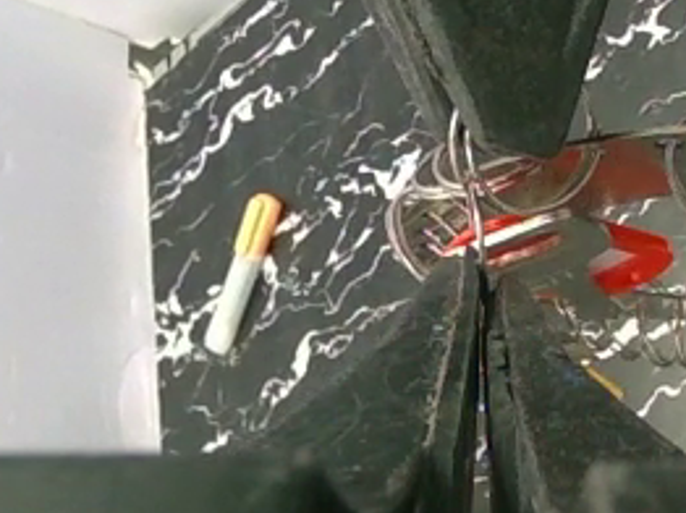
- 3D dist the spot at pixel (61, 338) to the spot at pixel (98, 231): 10 cm
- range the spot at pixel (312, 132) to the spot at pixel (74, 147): 26 cm
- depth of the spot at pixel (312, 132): 74 cm
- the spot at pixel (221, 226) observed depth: 81 cm
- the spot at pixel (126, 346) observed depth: 86 cm
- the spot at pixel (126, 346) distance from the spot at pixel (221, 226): 13 cm
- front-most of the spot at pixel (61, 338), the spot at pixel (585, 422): the spot at pixel (585, 422)
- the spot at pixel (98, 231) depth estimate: 88 cm
